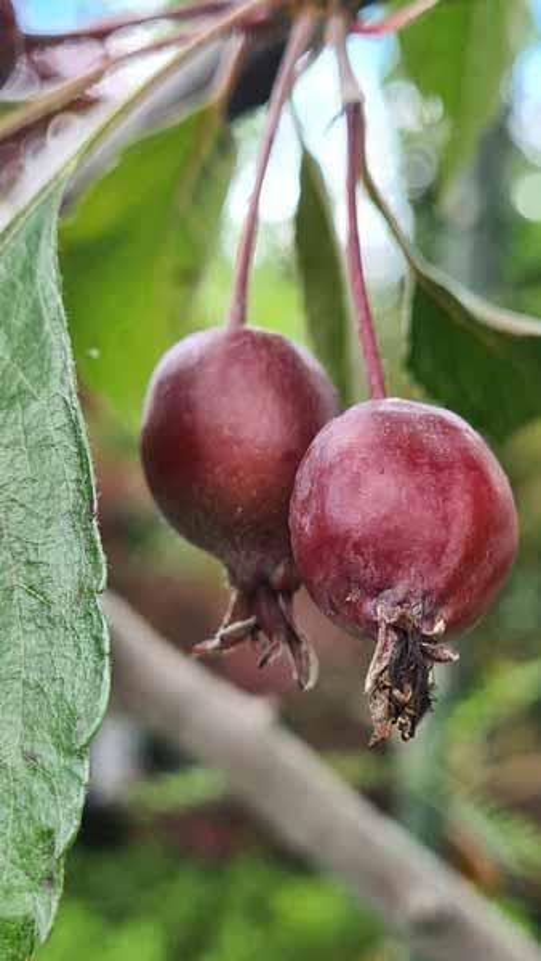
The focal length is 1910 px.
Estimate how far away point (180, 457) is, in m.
0.16
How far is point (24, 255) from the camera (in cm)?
15.8
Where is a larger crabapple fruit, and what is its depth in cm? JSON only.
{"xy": [237, 471], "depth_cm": 15.7}
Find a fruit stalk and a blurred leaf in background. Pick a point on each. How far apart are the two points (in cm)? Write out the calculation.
Fruit stalk: pixel (352, 210), depth ≈ 16.8 cm
Blurred leaf in background: pixel (144, 252), depth ≈ 23.8 cm
Difference in the image plane ≈ 2.3 cm
Depth difference = 23.8 − 16.8 = 7.0 cm
Straight-line distance = √(difference in the image plane² + depth difference²) = √(2.3² + 7.0²) = 7.4 cm
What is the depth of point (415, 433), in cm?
14.6
